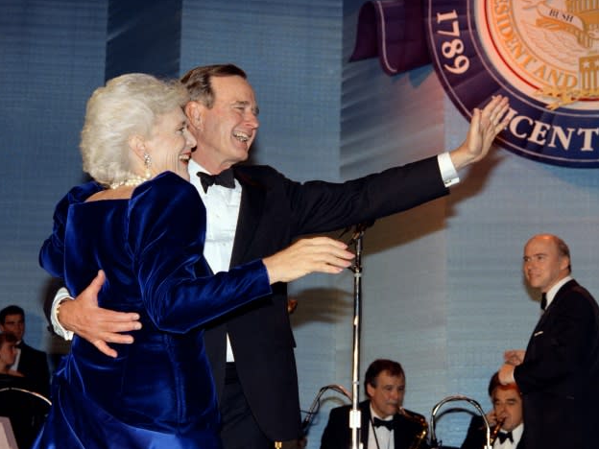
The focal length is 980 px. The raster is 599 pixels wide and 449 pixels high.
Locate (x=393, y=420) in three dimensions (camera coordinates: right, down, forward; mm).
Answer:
(599, 1256, 6279)

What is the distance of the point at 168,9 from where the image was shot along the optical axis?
6985 mm

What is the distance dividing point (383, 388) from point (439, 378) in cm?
38

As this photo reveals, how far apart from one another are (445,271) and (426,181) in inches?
123

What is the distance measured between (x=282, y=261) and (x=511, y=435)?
14.0 feet

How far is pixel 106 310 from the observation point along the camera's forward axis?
7.12 ft

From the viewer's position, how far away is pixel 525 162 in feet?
21.1

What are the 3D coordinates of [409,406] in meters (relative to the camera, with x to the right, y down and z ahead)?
(0.72, 1.19, 6.42)

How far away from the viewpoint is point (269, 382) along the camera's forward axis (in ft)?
9.32

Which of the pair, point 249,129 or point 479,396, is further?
point 479,396

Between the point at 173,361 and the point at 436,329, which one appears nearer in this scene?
the point at 173,361

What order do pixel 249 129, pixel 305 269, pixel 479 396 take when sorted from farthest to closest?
pixel 479 396 > pixel 249 129 > pixel 305 269

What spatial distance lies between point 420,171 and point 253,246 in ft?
2.14

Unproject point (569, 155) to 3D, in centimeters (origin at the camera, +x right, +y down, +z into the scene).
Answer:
(174, -44, 631)

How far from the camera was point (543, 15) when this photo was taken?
645 cm

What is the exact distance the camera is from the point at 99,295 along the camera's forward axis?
2.21 metres

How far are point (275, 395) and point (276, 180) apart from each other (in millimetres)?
763

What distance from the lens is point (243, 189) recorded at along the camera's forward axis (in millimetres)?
3159

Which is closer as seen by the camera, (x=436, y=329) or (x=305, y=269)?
(x=305, y=269)

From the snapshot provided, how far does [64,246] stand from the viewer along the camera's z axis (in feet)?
7.64

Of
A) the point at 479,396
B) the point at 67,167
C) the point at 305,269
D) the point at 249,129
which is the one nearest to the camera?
the point at 305,269

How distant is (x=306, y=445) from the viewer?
6611mm

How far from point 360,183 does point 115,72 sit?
14.3 ft
